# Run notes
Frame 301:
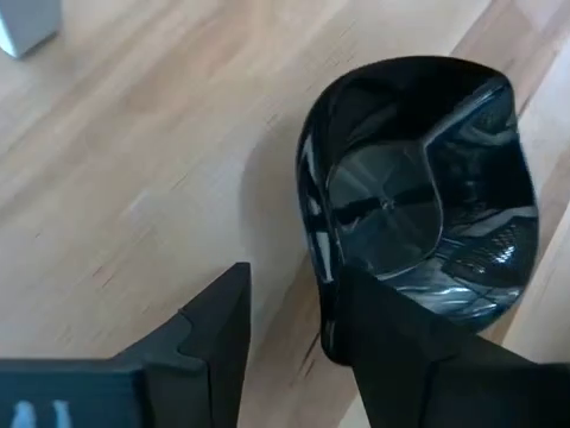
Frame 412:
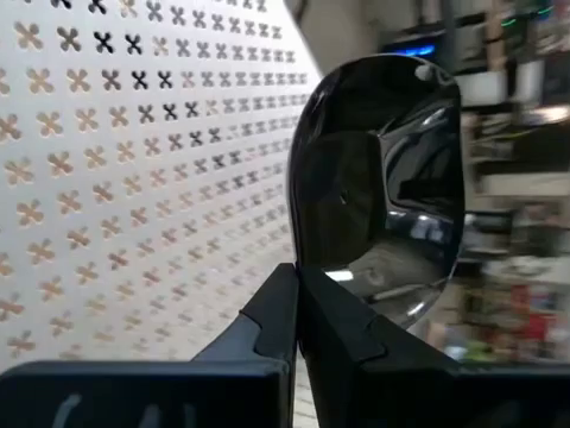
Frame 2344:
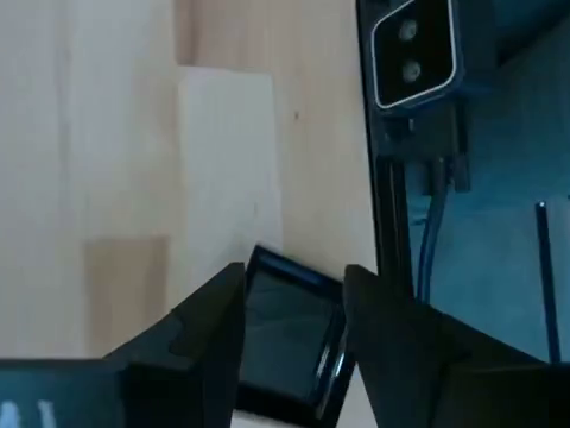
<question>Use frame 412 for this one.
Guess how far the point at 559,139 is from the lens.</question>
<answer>3.485 metres.</answer>
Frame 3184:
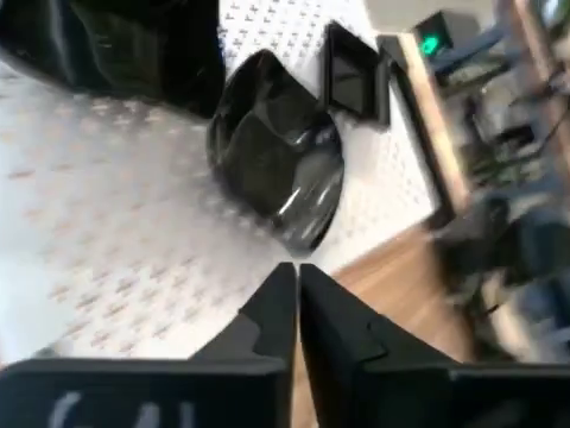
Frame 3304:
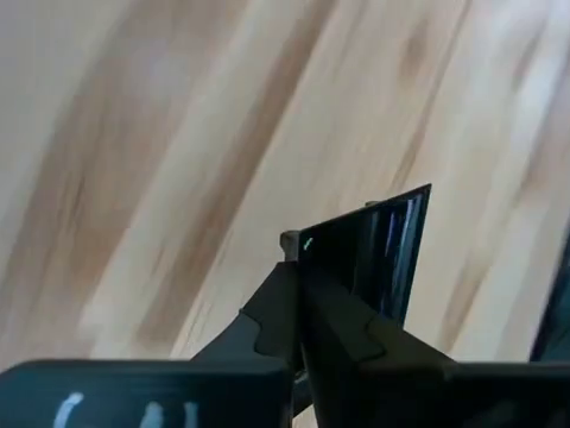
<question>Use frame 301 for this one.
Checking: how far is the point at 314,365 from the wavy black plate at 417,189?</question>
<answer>0.065 metres.</answer>
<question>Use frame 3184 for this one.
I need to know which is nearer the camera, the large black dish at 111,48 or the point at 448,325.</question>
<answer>The large black dish at 111,48.</answer>
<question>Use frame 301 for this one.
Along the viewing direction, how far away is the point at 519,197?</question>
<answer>0.128 metres.</answer>
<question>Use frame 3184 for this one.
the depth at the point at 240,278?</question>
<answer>0.189 metres.</answer>
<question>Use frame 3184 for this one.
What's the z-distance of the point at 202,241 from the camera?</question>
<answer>0.179 metres.</answer>
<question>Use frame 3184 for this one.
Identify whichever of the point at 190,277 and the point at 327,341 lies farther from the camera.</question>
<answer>The point at 190,277.</answer>
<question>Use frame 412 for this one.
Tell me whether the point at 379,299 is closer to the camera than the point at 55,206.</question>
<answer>No.</answer>
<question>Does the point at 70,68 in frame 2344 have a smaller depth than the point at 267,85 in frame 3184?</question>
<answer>Yes.</answer>
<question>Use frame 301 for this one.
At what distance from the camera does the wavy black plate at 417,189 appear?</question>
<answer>0.128 metres.</answer>
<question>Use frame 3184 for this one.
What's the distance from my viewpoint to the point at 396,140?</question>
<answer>0.302 metres.</answer>
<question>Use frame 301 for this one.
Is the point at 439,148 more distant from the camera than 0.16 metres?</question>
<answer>No.</answer>
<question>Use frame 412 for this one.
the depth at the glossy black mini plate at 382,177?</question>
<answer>0.144 metres.</answer>
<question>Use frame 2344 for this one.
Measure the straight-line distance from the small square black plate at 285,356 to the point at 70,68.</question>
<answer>0.141 metres.</answer>
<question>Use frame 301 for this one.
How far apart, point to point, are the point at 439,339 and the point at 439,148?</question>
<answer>0.080 metres.</answer>
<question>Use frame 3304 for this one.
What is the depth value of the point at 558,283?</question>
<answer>0.356 metres.</answer>
